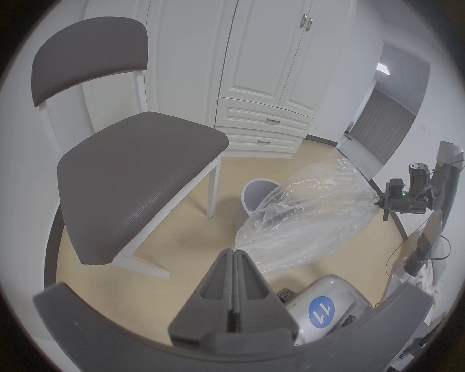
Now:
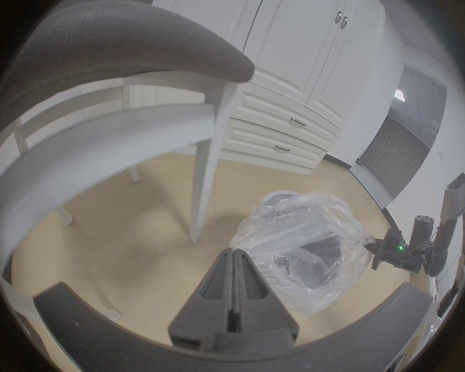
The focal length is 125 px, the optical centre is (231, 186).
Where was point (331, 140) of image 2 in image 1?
[305, 128]
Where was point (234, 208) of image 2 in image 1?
[231, 193]
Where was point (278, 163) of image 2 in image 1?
[262, 153]
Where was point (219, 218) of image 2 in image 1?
[222, 201]
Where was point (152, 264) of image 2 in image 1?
[186, 235]
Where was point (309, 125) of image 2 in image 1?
[283, 120]
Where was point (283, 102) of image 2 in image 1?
[258, 108]
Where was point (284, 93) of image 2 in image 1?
[258, 101]
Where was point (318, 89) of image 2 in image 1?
[287, 91]
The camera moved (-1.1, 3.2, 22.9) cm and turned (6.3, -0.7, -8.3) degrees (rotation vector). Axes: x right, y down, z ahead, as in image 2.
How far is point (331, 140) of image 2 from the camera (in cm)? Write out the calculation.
In image 1: (305, 128)
Lens distortion: too large to triangulate
Depth by eye ≈ 69.2 cm
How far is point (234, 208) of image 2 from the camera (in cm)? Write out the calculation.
In image 1: (231, 193)
Lens distortion: small
Corrected for the turn = (231, 193) rotated by (-6.3, 0.7, 8.3) degrees = (231, 207)
Parallax in x = 231 - 234 = -3 px, too small to triangulate
Depth by eye ≈ 51.4 cm
